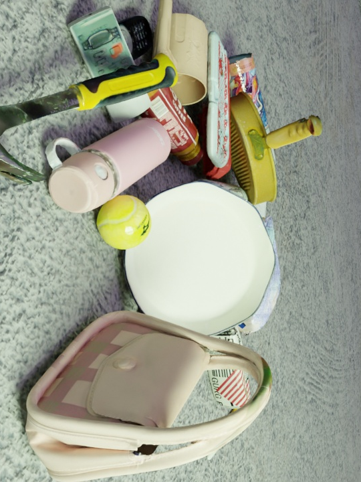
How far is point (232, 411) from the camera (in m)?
1.054
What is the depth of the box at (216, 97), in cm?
97.8
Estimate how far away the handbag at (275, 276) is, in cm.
108.9
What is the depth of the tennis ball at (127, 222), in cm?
74.3
